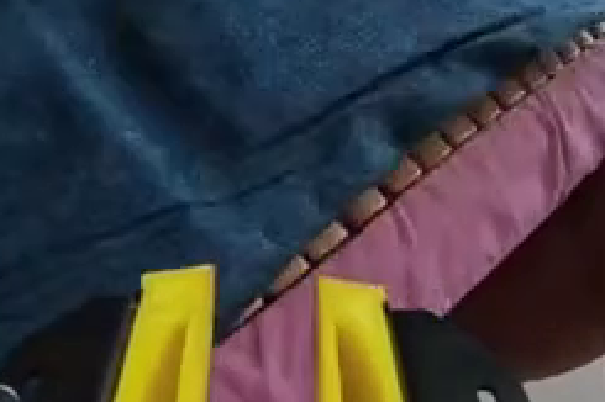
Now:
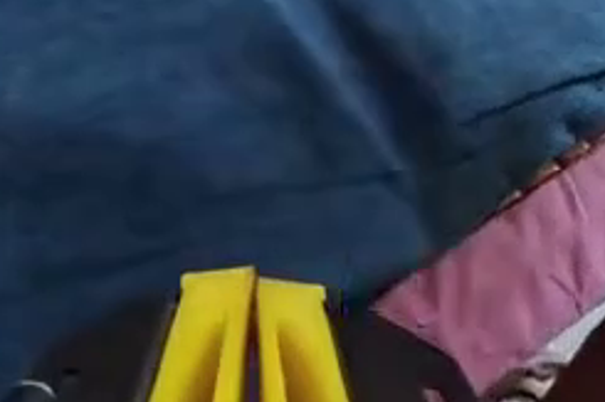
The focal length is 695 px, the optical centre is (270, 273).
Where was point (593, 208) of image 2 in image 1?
[426, 234]
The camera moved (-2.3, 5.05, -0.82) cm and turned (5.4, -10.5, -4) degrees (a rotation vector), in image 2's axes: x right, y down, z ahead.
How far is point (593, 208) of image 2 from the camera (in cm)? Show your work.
In image 1: (426, 234)
Lens distortion: too large to triangulate
Estimated depth ~ 31.5 cm
